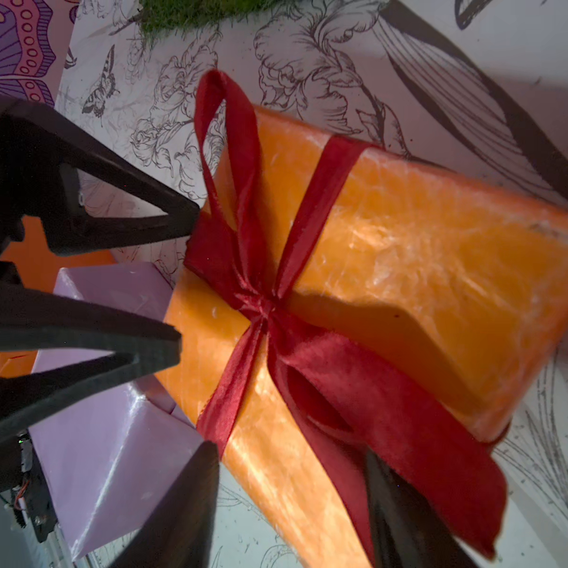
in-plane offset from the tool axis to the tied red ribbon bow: right by 1.8cm, up by 1.9cm
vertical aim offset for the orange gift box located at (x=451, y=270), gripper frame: up by 5.1cm
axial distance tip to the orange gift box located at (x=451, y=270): 1.6cm
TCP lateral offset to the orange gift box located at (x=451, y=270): right by 4.3cm
